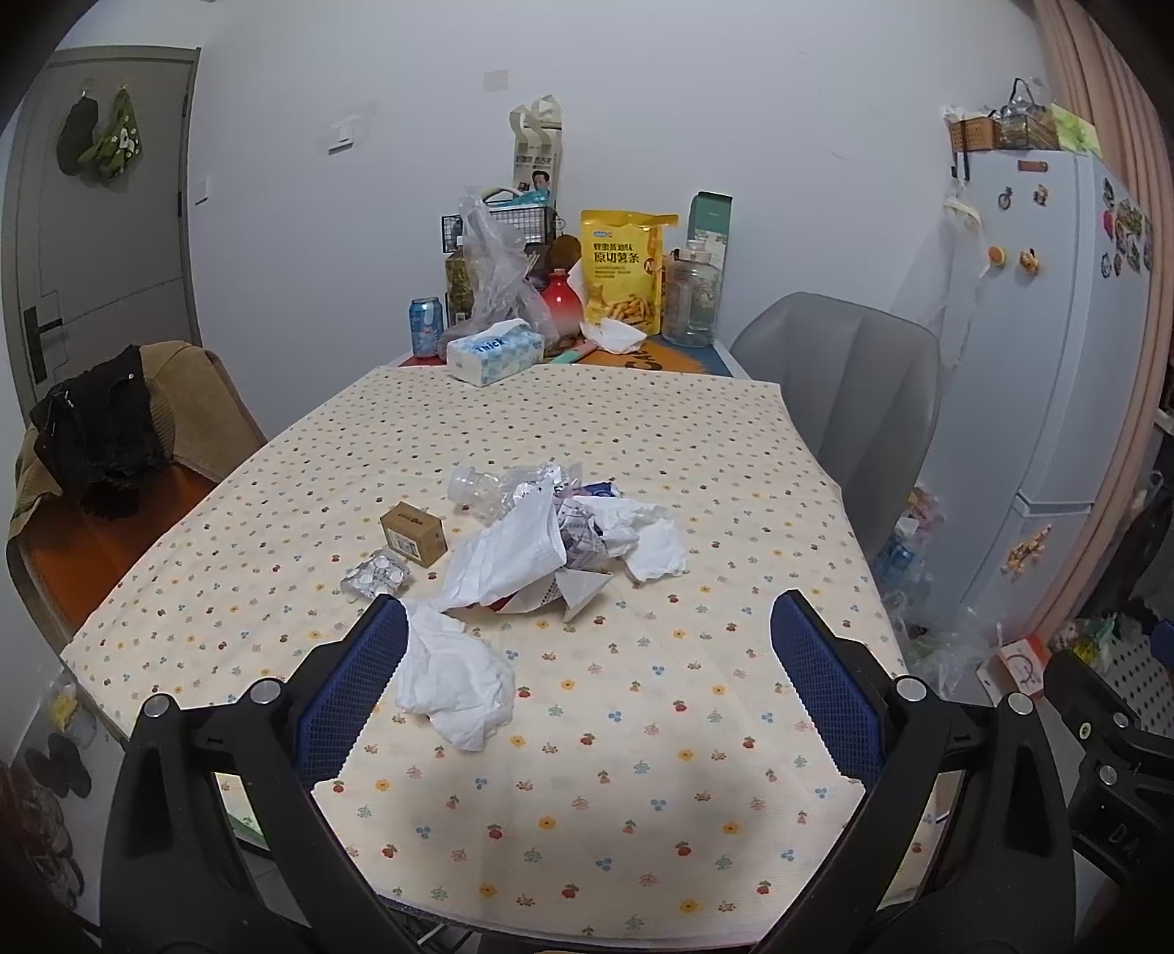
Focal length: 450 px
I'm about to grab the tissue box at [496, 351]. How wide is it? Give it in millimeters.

81

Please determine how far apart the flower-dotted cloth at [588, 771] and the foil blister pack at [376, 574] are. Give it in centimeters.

18.9

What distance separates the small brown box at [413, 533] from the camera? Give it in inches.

12.4

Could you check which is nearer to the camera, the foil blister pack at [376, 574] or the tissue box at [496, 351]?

foil blister pack

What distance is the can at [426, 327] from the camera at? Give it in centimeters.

78.7

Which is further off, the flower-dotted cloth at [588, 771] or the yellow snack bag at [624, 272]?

yellow snack bag

